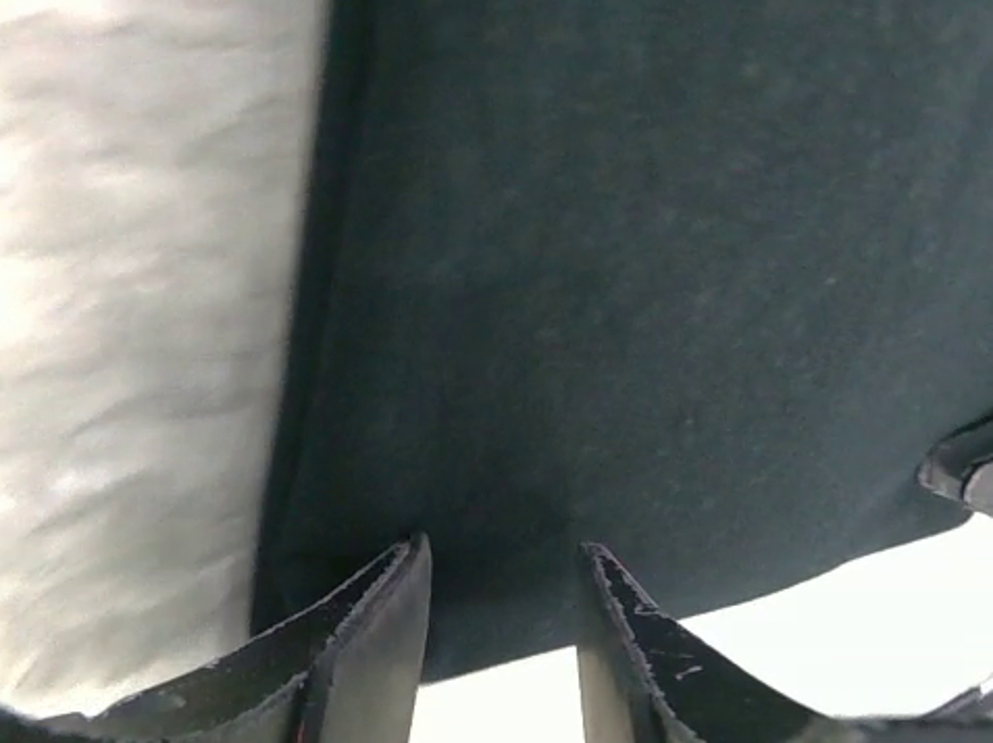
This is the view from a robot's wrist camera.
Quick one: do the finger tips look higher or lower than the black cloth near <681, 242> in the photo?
lower
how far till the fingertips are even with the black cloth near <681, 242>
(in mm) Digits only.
45
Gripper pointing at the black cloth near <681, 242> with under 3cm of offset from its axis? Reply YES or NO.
NO
